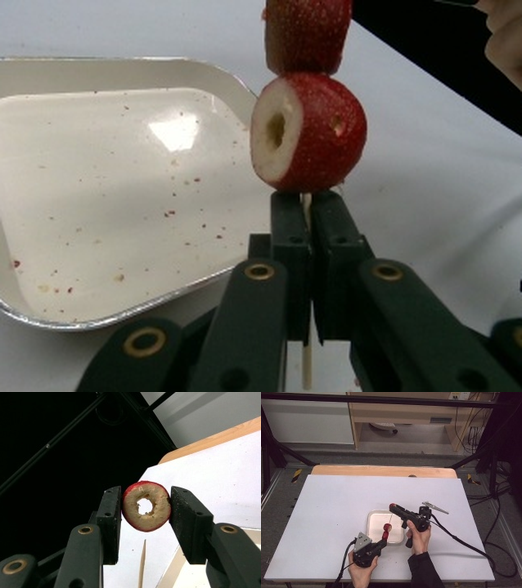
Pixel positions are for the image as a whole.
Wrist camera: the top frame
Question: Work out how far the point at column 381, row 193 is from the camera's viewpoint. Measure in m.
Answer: 0.225 m

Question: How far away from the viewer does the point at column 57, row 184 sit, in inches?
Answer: 6.0 in

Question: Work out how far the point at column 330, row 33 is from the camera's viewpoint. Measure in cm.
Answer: 8.7 cm

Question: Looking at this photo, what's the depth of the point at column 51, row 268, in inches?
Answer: 4.9 in

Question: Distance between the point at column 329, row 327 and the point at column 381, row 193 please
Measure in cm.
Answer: 16.5 cm

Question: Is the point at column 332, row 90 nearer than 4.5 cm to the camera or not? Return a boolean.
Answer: false

